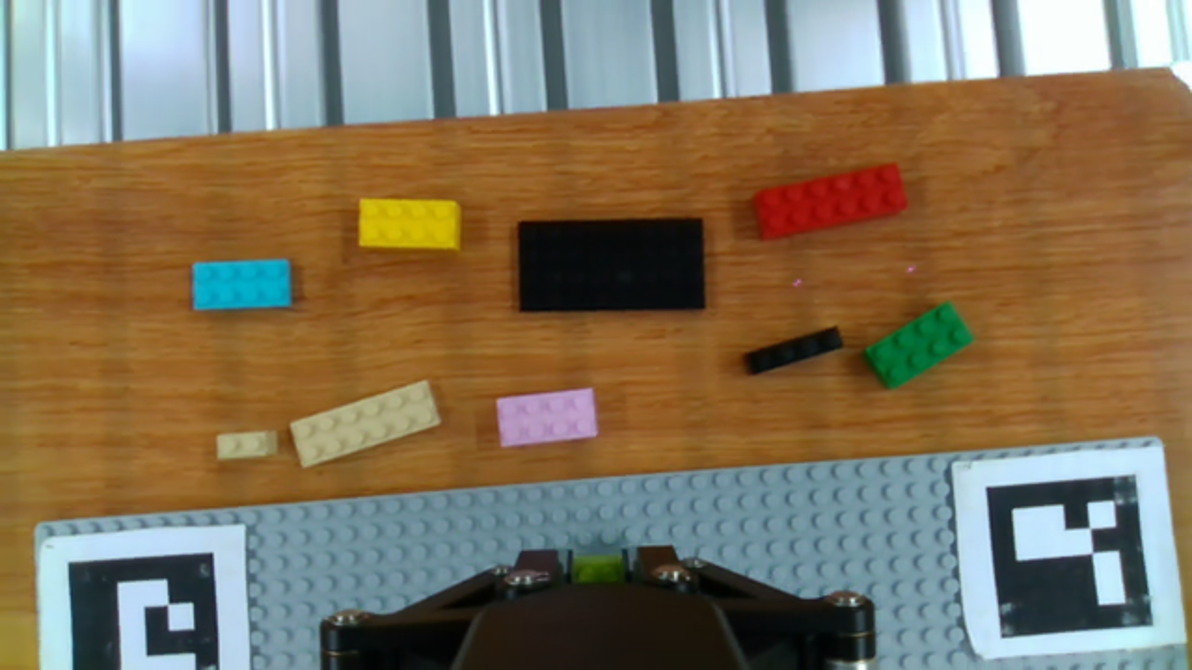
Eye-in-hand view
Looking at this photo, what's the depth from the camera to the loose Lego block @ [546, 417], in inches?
About 11.1 in.

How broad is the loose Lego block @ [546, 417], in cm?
About 1.6 cm.

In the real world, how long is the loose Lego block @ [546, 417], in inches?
About 1.3 in.

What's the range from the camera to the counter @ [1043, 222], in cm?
About 29.3 cm.

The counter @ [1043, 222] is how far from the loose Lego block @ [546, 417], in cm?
About 18.5 cm.

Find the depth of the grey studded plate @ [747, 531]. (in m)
About 0.284 m.

